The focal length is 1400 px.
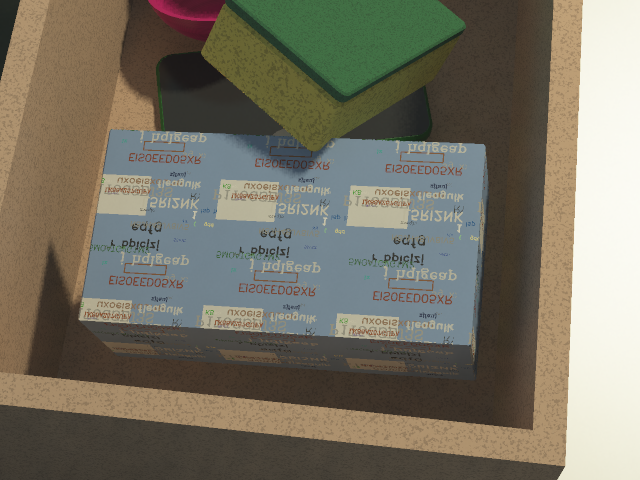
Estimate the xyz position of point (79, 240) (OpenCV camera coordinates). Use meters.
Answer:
(-0.132, 0.000, 0.767)

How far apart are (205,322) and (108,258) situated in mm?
56

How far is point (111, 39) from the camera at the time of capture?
796 millimetres

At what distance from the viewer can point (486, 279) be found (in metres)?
0.772

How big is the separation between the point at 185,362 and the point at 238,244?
0.456 ft

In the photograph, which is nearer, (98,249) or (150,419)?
(150,419)

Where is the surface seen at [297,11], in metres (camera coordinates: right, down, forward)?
(-0.010, -0.105, 0.642)

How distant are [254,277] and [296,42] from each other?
10.7cm

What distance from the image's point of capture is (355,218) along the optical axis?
627 millimetres

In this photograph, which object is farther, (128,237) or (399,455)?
(128,237)

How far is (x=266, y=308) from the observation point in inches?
24.38

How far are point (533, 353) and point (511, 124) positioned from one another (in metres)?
0.251

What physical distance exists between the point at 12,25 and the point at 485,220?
1.420 m

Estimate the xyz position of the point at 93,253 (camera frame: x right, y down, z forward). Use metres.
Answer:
(-0.104, 0.006, 0.640)

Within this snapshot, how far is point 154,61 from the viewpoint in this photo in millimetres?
831

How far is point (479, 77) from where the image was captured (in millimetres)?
827

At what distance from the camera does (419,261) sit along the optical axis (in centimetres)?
61.6

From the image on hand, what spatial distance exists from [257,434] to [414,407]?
19.3 cm

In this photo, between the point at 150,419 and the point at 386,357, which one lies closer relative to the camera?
the point at 150,419

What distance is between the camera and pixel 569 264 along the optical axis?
0.593 metres

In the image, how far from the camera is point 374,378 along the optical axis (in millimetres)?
747
